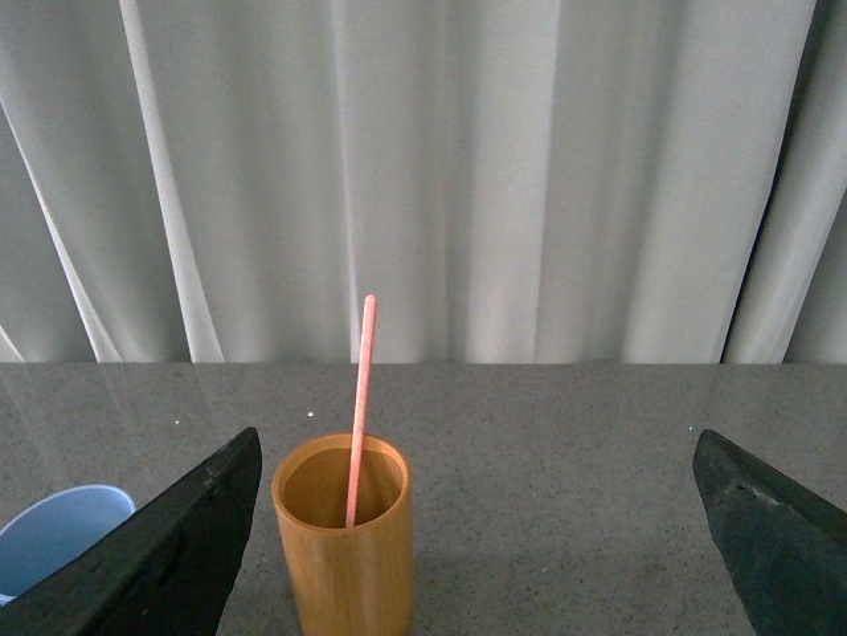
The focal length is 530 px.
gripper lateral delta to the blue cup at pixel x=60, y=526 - left by 9.3 in
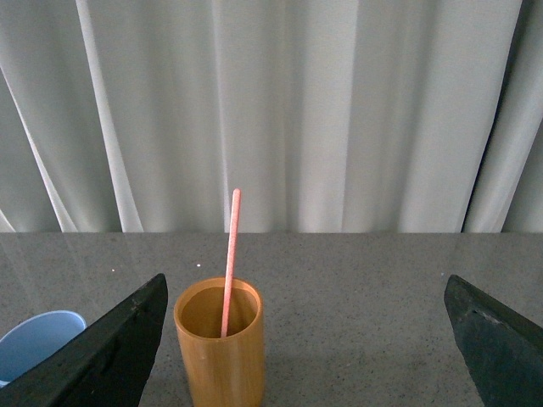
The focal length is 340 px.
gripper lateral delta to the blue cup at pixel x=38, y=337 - left by 9.3 in
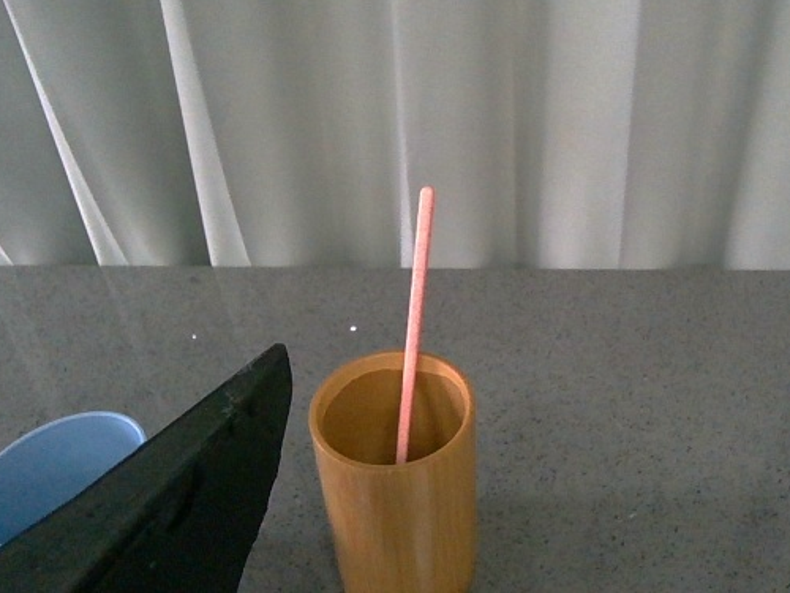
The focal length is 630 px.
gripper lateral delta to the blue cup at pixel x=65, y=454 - left by 9.1 in
